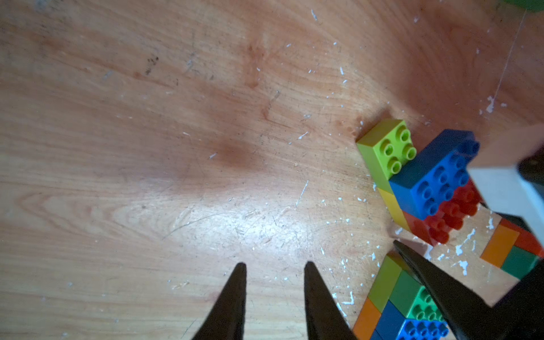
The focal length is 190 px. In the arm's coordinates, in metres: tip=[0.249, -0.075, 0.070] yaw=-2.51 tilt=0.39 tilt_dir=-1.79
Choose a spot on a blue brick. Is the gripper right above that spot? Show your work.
Blue brick: pixel (427, 180)
Spot straight below the gripper: (253, 219)
Offset right in the image ~ 0.119 m
Offset up in the image ~ 0.029 m
Image right, in the arm's axes = (cos(yaw), sin(yaw)) = (cos(-2.51), sin(-2.51)) = (-0.807, -0.590)
Image up, in the arm's axes = (-sin(yaw), cos(yaw)) = (0.590, -0.807)
Move = offset right * image right + offset up * image up = 0.119 * (-0.807, -0.590) + 0.029 * (0.590, -0.807) = (-0.079, -0.094) m
Target = tip + move = (0.249, -0.075) + (-0.079, -0.094) = (0.170, -0.169) m
Distance to move = sqrt((-0.079)**2 + (-0.094)**2) = 0.123 m
Lined up (within 0.02 m)? 0.123 >= 0.02, so no
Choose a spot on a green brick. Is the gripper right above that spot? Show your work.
Green brick: pixel (386, 148)
Spot straight below the gripper: (253, 219)
Offset right in the image ~ 0.094 m
Offset up in the image ~ 0.051 m
Image right, in the arm's axes = (cos(yaw), sin(yaw)) = (cos(-2.51), sin(-2.51)) = (-0.807, -0.590)
Image up, in the arm's axes = (-sin(yaw), cos(yaw)) = (0.590, -0.807)
Move = offset right * image right + offset up * image up = 0.094 * (-0.807, -0.590) + 0.051 * (0.590, -0.807) = (-0.046, -0.097) m
Target = tip + move = (0.249, -0.075) + (-0.046, -0.097) = (0.203, -0.172) m
Distance to move = sqrt((-0.046)**2 + (-0.097)**2) = 0.107 m
Lined up (within 0.02 m)? 0.107 >= 0.02, so no
